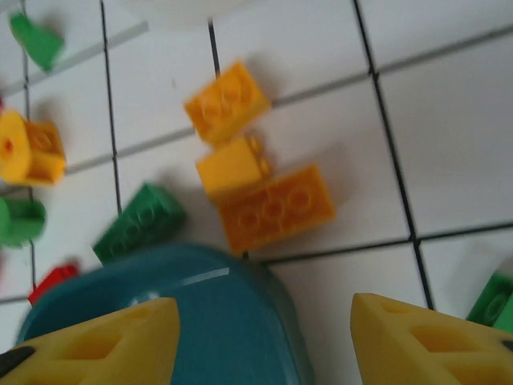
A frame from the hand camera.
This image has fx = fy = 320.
Which way, left or right, should you tell someone standing in front of the camera and facing it to turn so the red lego near 65,272 is straight ahead? -> Right
If a vertical line is drawn on the image halfway between the green brick near 154,216 and the red lego near 65,272, is the red lego near 65,272 to its right or left? -> Left
